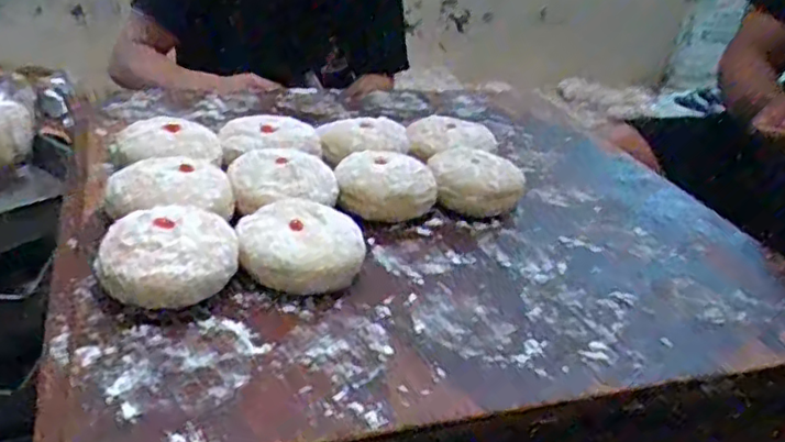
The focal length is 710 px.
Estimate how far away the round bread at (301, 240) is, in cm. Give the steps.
Endpoints: (238, 248), (366, 247)
True span ≈ 9.2 cm
Apparent span = √((366 − 238)² + (248 − 247)²) = 128 px
Distance = focal length × true span / apparent span = 710 × 9.2 / 128 = 51.0 cm
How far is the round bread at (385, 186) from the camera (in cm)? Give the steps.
Endpoints: (338, 185), (437, 185)
True span ≈ 8.4 cm
Apparent span = 437 − 338 = 99 px
Distance = focal length × true span / apparent span = 710 × 8.4 / 99 = 60.2 cm
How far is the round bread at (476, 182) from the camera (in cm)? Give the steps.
Endpoints: (436, 182), (525, 182)
True span ≈ 8.0 cm
Apparent span = 525 − 436 = 89 px
Distance = focal length × true span / apparent span = 710 × 8.0 / 89 = 63.8 cm
